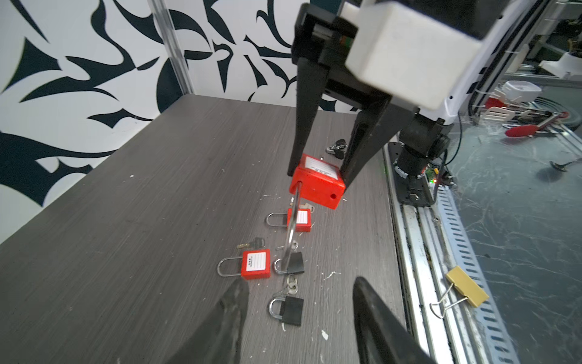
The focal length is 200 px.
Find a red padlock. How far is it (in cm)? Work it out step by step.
Location: (316, 173)
Opposite edges: (294, 172), (344, 191)
Span in the image = sqrt((344 - 294)^2 + (191 - 172)^2) = 53 px
Physical span: about 3.9 cm
Distance from the camera = focal length * physical span / span in the image = 200 * 3.9 / 53 = 14.7 cm
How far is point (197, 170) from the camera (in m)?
0.503
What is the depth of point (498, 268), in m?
0.351
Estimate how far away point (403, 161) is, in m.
0.475
